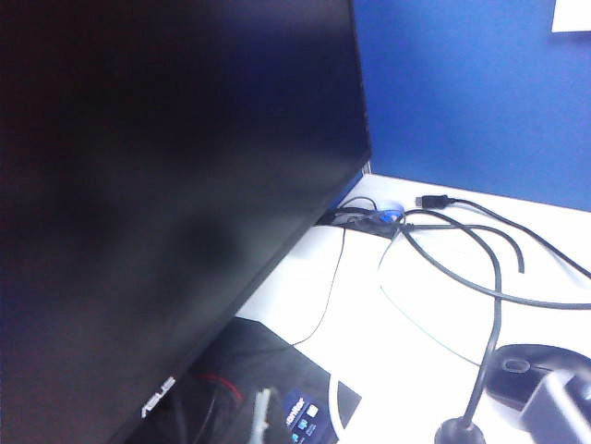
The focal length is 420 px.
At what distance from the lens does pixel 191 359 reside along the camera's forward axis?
1.008 feet

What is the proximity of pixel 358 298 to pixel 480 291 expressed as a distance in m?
0.131

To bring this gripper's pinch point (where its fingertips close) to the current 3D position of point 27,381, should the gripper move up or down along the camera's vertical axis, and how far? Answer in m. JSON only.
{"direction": "down", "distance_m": 0.043}

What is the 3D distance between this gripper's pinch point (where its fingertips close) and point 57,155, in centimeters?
16.1

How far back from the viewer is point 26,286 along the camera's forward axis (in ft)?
0.660

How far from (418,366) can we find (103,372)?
282 millimetres

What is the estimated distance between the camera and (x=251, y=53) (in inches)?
10.70

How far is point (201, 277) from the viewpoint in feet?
0.958

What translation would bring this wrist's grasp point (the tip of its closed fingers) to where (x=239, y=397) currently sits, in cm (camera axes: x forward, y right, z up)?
(31.8, -5.3, -13.3)

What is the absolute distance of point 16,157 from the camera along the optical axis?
182 millimetres

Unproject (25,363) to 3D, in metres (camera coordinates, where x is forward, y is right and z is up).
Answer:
(0.210, -0.139, -0.071)

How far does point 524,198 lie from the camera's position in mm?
625

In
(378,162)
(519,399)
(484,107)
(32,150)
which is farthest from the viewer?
(378,162)

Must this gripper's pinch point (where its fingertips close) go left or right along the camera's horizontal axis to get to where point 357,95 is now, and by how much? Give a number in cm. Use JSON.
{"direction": "right", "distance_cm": 6.0}

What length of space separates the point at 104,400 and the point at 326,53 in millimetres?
289

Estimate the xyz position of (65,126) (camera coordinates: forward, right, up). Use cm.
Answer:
(19.4, -11.0, 4.5)

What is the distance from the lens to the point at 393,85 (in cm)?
62.7

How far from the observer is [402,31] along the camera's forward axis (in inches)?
22.25

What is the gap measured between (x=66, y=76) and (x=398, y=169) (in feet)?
1.996

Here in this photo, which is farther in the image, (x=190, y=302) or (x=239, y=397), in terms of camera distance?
(x=239, y=397)

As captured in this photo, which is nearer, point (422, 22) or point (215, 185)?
point (215, 185)

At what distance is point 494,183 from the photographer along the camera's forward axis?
637 mm

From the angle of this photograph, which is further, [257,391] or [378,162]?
[378,162]

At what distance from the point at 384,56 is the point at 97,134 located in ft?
1.623

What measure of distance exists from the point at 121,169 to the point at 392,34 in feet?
1.559

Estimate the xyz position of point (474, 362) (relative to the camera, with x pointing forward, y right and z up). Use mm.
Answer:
(397, 161, -131)

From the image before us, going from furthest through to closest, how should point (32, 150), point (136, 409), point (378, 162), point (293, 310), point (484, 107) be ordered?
point (378, 162) → point (484, 107) → point (293, 310) → point (136, 409) → point (32, 150)
